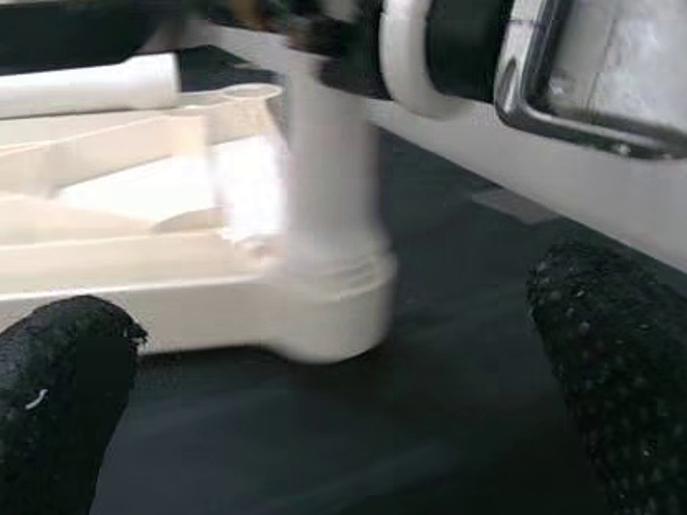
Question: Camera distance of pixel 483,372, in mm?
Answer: 284 mm.

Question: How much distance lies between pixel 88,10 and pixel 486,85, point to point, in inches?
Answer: 28.9 in.

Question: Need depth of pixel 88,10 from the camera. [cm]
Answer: 79.1 cm.

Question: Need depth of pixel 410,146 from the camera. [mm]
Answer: 550 mm.

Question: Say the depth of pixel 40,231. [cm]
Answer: 36.2 cm.

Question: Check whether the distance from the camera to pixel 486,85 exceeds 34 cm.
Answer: No.

